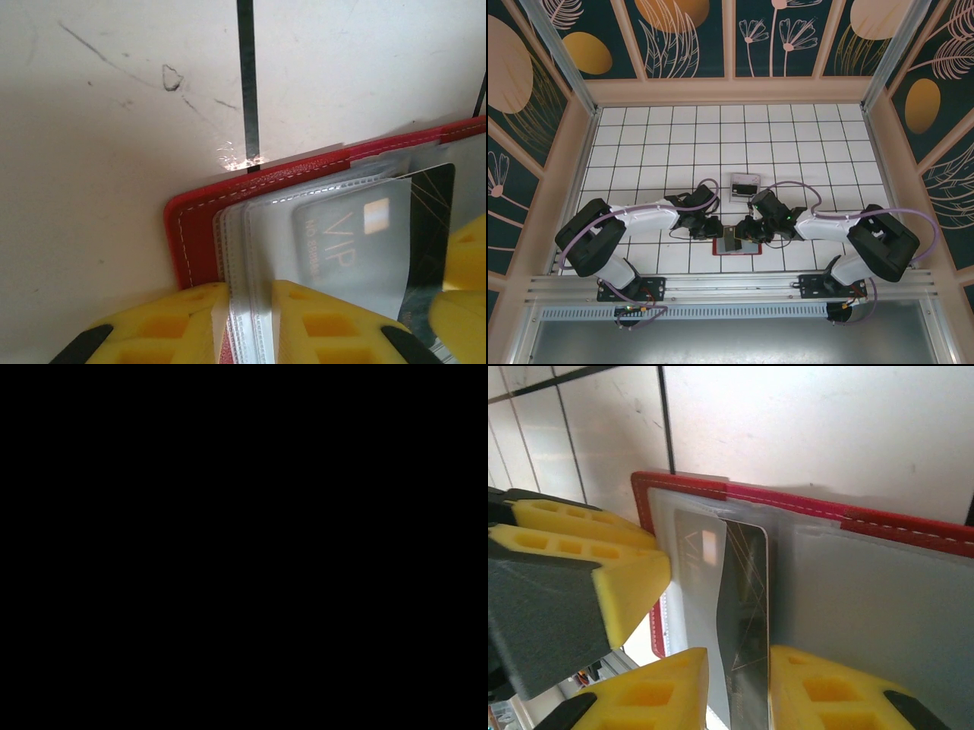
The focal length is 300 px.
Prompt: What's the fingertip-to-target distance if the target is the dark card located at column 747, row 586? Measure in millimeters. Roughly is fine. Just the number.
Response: 24

